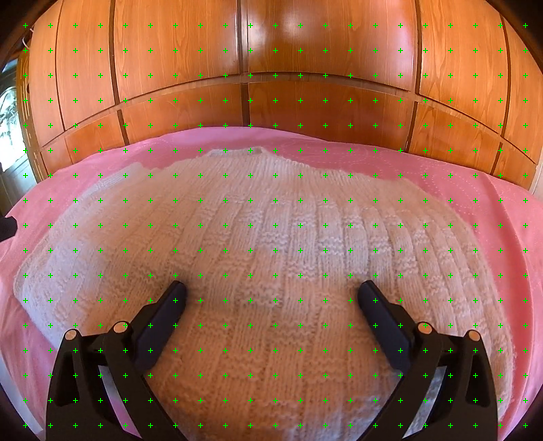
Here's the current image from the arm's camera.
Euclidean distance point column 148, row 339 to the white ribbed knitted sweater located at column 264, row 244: 3.7 inches
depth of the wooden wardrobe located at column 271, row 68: 13.9 inches
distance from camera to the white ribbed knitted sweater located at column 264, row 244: 5.6 inches
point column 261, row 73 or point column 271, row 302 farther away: Point column 261, row 73
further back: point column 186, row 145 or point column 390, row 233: Point column 186, row 145
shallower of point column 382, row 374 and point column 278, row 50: Point column 382, row 374
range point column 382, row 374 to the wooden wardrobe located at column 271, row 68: 19.6 inches
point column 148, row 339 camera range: 2.8 inches
